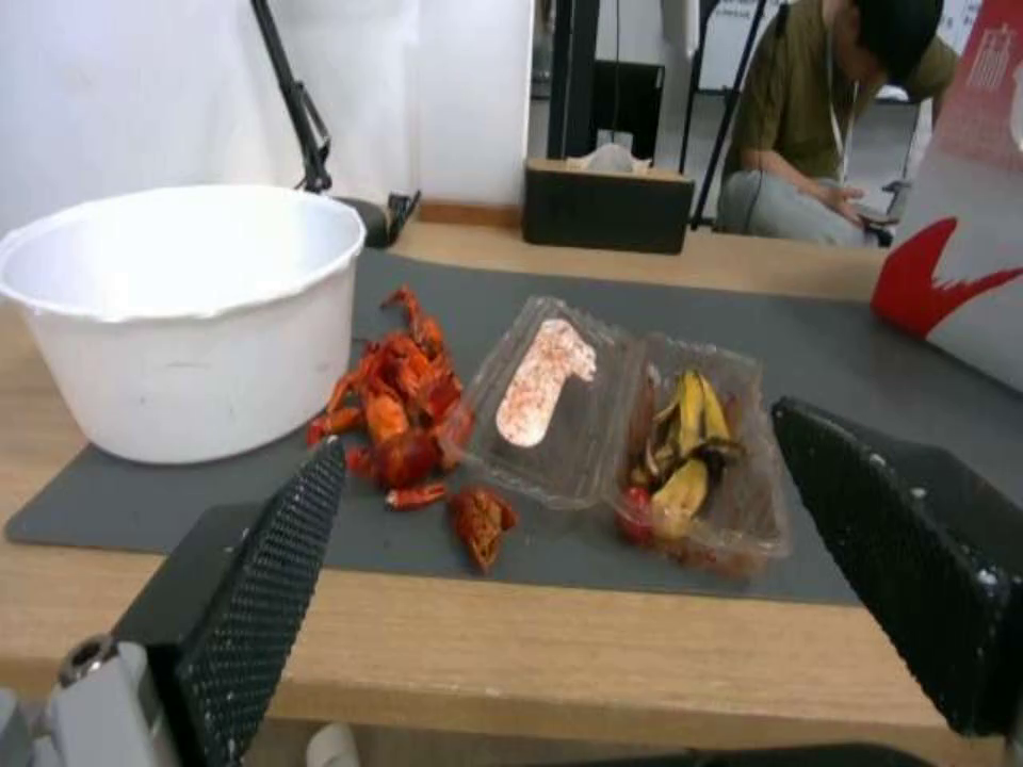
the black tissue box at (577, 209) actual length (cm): 22
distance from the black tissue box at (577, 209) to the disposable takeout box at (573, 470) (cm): 44
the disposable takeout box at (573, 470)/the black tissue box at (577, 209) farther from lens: black tissue box
